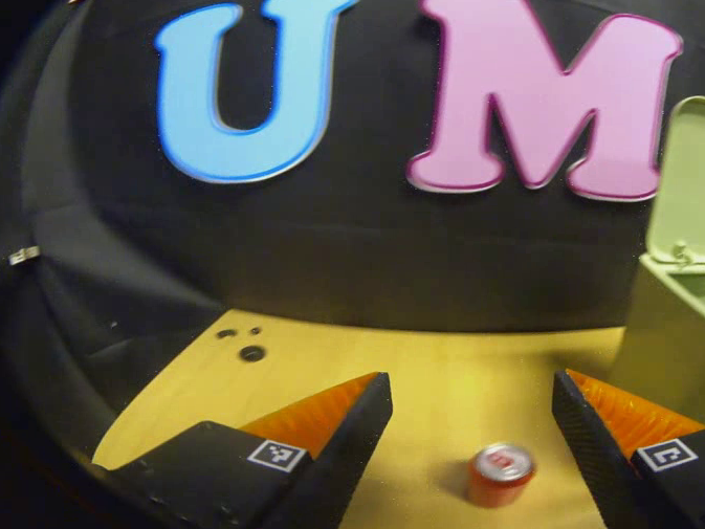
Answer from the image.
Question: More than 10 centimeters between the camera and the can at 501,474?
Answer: yep

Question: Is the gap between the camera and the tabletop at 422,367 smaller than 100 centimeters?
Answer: yep

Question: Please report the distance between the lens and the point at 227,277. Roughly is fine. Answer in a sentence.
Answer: The camera is 62 centimeters from the point at 227,277.

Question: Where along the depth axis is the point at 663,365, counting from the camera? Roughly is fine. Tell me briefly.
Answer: Approximately 17 centimeters.

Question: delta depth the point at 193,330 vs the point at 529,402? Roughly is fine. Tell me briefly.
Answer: 32 centimeters farther.

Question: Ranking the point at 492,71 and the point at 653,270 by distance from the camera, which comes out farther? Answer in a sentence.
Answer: The point at 492,71 is farther.

